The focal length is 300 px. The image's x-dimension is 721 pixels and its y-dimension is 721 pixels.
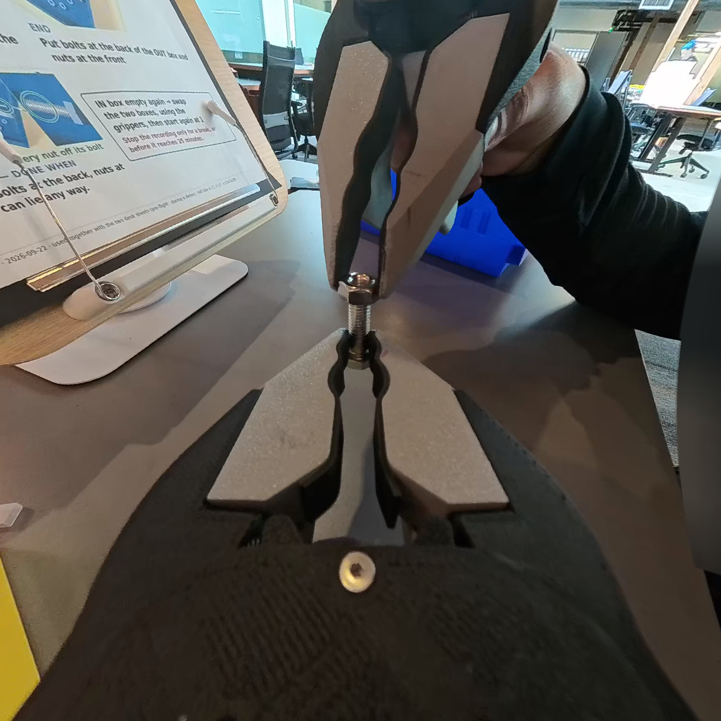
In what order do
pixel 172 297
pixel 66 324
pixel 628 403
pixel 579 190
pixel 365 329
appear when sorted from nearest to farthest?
pixel 365 329
pixel 66 324
pixel 579 190
pixel 628 403
pixel 172 297

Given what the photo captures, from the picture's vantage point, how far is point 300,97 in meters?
3.443

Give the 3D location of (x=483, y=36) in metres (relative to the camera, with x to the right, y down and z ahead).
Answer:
(0.043, -0.113, 0.105)

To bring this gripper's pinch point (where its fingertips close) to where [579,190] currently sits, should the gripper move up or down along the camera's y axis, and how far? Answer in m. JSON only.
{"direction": "up", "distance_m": 0.111}

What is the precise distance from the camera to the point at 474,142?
10.5 cm

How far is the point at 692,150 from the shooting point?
169.31 inches

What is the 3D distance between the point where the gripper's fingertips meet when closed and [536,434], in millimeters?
175

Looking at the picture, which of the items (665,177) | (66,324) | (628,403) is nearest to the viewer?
(66,324)

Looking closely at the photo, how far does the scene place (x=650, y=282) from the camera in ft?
0.934

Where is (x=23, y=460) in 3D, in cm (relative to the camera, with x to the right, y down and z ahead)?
(-21.7, 6.5, 19.5)

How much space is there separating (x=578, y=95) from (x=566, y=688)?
10.35 inches

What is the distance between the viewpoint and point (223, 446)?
0.252ft

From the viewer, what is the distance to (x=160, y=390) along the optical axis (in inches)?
9.50

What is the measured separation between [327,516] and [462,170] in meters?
0.187

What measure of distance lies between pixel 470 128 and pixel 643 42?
823.4cm

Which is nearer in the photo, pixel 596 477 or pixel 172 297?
pixel 596 477

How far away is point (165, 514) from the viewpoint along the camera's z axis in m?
0.062

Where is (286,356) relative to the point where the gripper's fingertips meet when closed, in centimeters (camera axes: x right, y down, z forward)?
(-6.7, 1.1, 12.5)

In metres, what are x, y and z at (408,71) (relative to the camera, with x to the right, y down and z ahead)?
(0.021, -0.126, 0.132)

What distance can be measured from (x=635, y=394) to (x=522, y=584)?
0.313m

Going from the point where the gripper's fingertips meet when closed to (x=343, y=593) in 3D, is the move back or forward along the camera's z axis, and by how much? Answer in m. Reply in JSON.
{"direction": "back", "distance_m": 0.105}

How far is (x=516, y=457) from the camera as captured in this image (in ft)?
0.241

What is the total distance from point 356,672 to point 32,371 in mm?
332

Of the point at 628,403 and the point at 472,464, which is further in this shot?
the point at 628,403

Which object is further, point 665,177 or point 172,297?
point 665,177

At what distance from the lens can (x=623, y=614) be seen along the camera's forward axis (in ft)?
0.158

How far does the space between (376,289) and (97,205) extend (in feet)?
0.651
